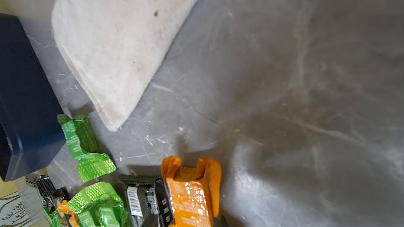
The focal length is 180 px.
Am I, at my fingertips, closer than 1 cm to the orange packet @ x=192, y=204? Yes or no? no
